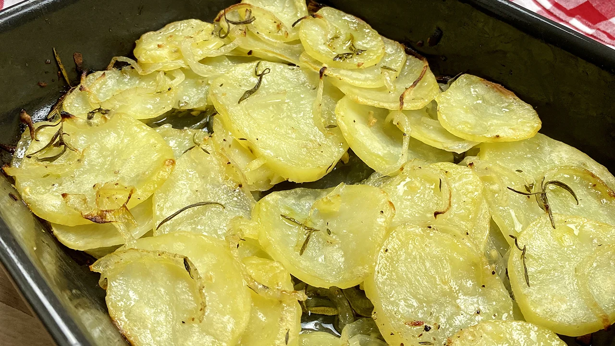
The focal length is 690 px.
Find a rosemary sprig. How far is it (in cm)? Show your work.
Location: (544, 196)
Endpoints: (506, 187), (578, 201)
Span in pixels = sqrt((578 - 506)**2 + (201 - 187)**2) = 73 px
Actual span ~ 2.9 cm
Distance = focal length * actual span / span in pixels = 690 * 2.9 / 73 = 27.4 cm
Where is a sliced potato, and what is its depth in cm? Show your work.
Location: (92, 170)
Endpoints: (16, 186), (172, 154)
Span in pixels = sqrt((172 - 16)**2 + (186 - 154)**2) = 159 px
Actual span ~ 6.2 cm
Distance = focal length * actual span / span in pixels = 690 * 6.2 / 159 = 26.9 cm
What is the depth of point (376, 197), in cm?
26.3
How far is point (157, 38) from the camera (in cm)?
32.4
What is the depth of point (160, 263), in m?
0.24
